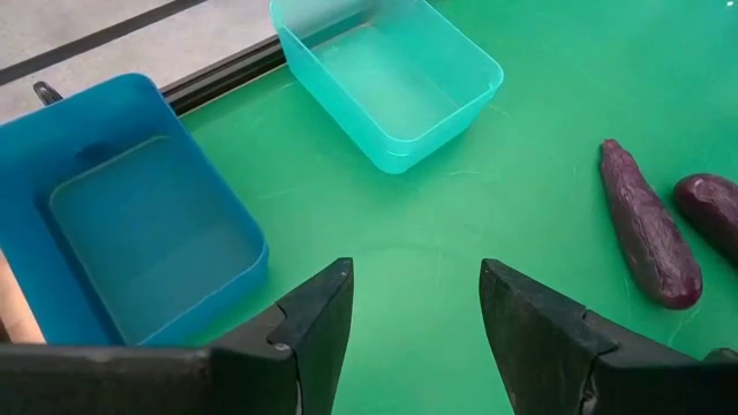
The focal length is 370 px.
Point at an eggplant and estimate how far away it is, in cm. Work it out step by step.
Pixel: (657, 253)
Edges: (602, 158), (686, 306)
Apparent span = sqrt((686 - 602)**2 + (306 - 158)**2) = 170 px
Real span ~ 14.2 cm
Depth = focal length * real span / apparent span = 370 * 14.2 / 170 = 30.9 cm
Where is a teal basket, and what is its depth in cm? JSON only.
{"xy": [400, 78], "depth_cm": 37.6}
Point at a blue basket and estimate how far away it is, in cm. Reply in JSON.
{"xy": [134, 243], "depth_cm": 28.1}
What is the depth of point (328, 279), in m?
0.09
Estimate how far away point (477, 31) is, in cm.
42.1
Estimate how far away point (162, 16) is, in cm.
134.7
